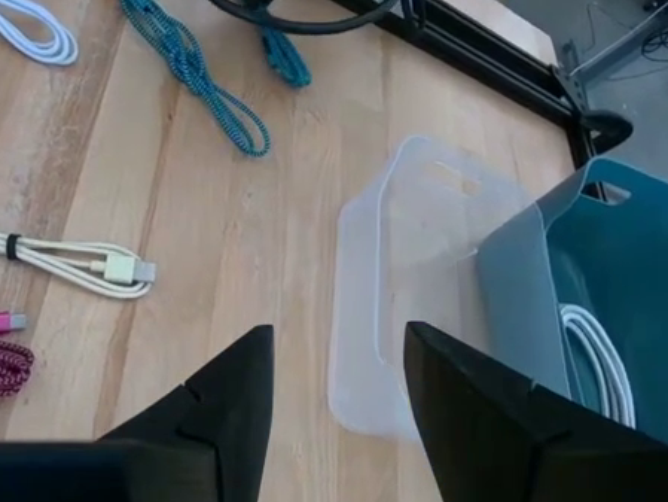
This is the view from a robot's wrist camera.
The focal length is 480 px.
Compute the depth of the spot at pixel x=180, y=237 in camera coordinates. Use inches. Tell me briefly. The spot at pixel x=180, y=237 sits about 11.8 inches away.
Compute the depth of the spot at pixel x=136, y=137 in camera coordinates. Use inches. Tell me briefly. I'd estimate 12.1 inches.
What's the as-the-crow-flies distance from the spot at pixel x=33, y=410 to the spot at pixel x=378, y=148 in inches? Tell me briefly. They're about 13.1 inches apart.
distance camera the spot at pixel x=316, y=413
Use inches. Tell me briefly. Maybe 12.0 inches.
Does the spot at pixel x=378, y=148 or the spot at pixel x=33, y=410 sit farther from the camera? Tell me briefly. The spot at pixel x=378, y=148 is the farther one.
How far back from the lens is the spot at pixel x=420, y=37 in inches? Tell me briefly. 20.6 inches, roughly.
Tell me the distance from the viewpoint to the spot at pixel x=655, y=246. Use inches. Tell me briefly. About 18.0 inches from the camera.
